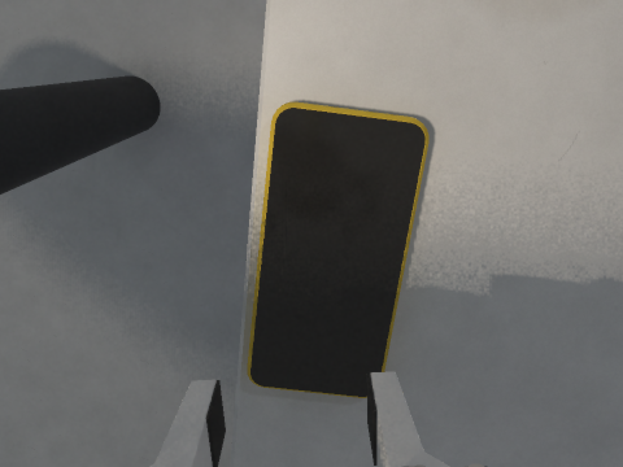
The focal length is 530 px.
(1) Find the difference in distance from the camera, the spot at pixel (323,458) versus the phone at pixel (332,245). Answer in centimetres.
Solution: 5.0 centimeters
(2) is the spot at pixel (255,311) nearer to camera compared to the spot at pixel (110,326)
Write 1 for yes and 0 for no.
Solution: 1
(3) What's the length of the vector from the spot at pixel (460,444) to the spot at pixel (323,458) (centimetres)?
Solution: 7.7 centimeters
